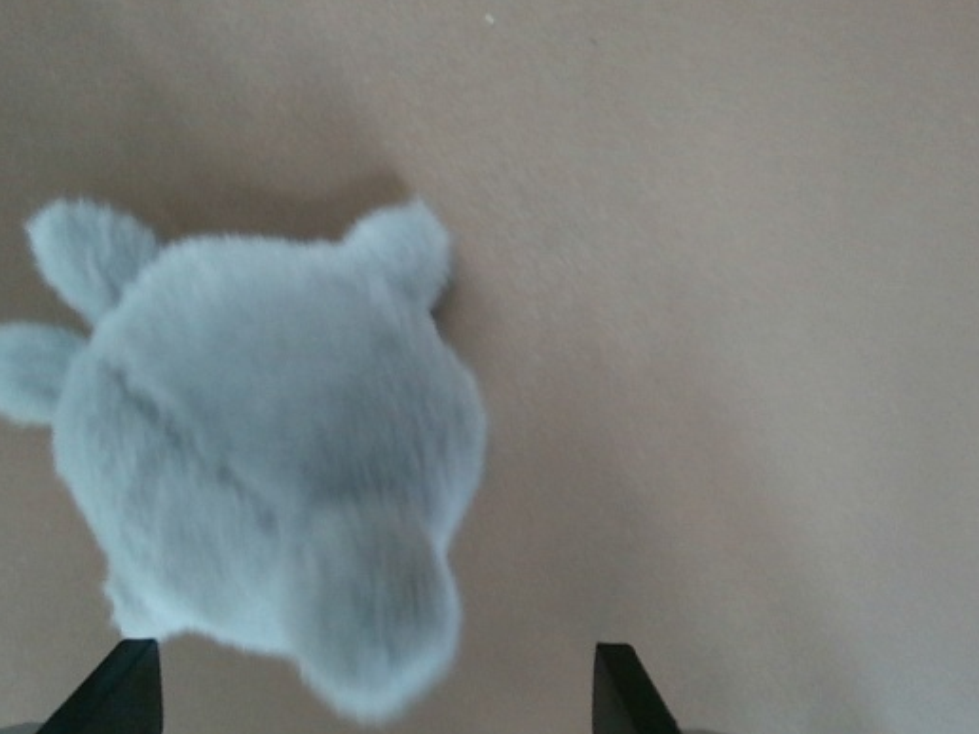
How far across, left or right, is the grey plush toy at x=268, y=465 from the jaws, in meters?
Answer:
Best guess: 0.022 meters left.
